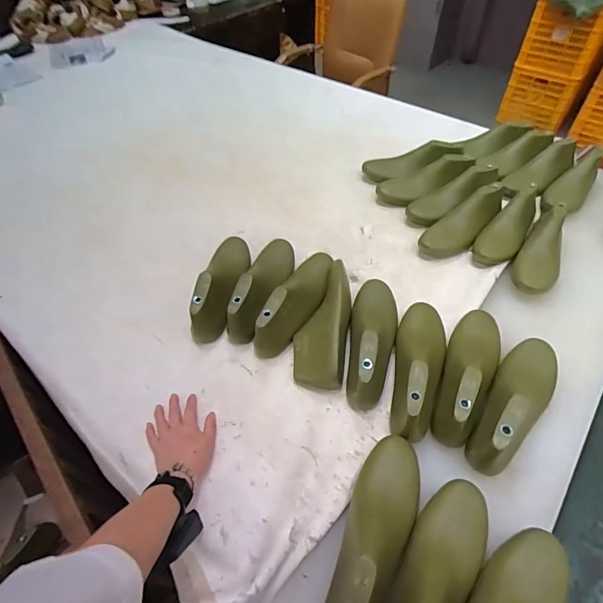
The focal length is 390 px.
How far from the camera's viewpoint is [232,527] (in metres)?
0.534

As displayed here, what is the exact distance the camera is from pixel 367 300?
74.7 centimetres

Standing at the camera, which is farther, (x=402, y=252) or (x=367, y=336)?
(x=402, y=252)

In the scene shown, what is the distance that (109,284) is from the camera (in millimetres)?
767

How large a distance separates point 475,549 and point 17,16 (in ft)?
8.599

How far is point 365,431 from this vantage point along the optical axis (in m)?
0.613

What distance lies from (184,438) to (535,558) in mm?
486

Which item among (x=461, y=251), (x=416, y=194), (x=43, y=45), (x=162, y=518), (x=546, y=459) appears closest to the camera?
(x=162, y=518)

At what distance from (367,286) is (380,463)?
34.4 centimetres

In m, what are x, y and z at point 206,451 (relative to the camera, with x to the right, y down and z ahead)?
(-0.144, 0.226, 0.587)

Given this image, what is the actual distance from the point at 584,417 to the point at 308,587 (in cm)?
49.5

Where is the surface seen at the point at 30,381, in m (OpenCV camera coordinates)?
(-0.515, 0.151, 0.740)

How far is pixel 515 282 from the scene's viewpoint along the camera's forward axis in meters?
0.773

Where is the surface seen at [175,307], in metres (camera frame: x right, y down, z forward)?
(-0.288, 0.014, 0.886)

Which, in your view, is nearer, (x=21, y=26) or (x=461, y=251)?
(x=461, y=251)

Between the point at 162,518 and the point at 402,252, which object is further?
the point at 402,252

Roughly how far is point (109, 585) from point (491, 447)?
46.6 cm

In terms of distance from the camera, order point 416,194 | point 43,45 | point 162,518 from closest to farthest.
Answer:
point 162,518, point 416,194, point 43,45

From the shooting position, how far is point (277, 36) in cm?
241.0

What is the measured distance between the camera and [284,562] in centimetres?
49.7

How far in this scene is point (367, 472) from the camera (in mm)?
550

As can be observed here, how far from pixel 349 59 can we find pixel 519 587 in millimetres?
2325

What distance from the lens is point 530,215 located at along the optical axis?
91.1 centimetres
